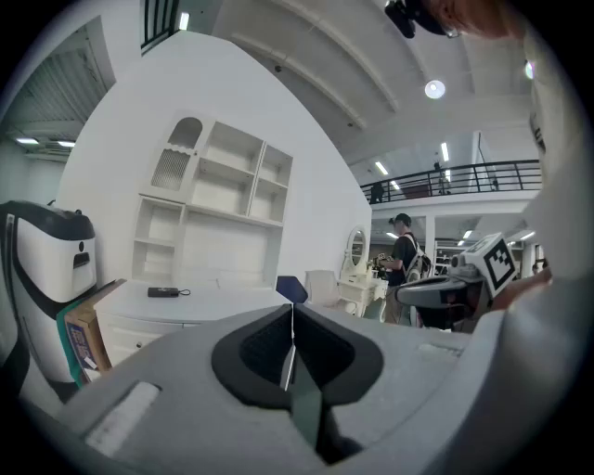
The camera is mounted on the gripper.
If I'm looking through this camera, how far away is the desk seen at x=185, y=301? 55.2 cm.
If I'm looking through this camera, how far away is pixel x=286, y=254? 140.3 cm.
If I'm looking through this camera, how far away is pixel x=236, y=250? 111.7 cm.
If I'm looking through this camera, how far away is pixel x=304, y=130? 158.0 cm.
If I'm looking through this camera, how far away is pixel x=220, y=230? 104.4 cm.
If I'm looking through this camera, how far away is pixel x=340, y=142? 528.3 cm.
